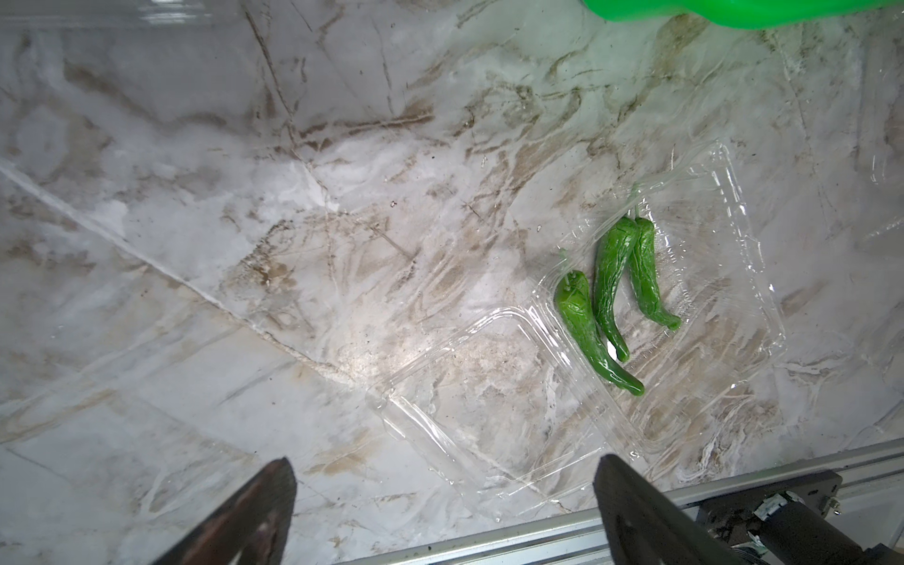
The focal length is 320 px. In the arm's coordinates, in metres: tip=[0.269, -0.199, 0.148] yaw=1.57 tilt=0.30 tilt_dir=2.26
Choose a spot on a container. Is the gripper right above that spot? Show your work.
Container: pixel (504, 407)
Spot straight below the gripper: (402, 314)
Offset right in the picture ≈ 0.080 m
Offset up in the picture ≈ -0.082 m
Picture right, in the arm's axes = (cos(yaw), sin(yaw)) = (cos(1.57), sin(1.57)) = (0.001, 1.000)
Picture up, in the arm's axes = (-sin(yaw), cos(yaw)) = (-1.000, 0.001)
Move = offset right * picture right + offset up * picture up = 0.080 * (0.001, 1.000) + (-0.082) * (-1.000, 0.001) = (0.082, 0.080) m
New position = tip + move = (0.269, -0.199) + (0.082, 0.080) = (0.351, -0.119) m
Length of the move = sqrt(0.082^2 + 0.080^2) = 0.115 m
Lined up (within 0.02 m)? 0.115 >= 0.02, so no
